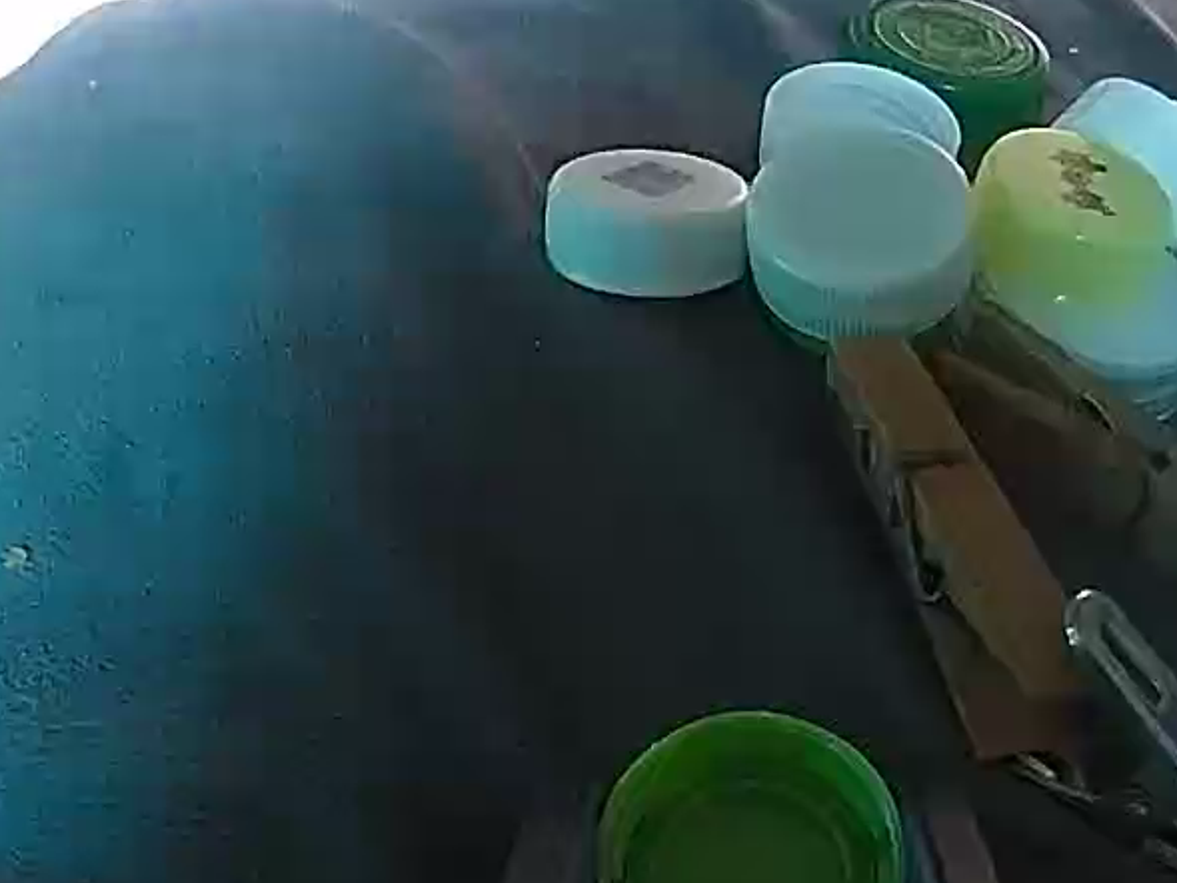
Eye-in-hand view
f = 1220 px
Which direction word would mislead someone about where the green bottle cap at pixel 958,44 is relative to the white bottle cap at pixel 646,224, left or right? left
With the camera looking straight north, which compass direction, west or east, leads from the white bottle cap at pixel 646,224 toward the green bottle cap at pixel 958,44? east
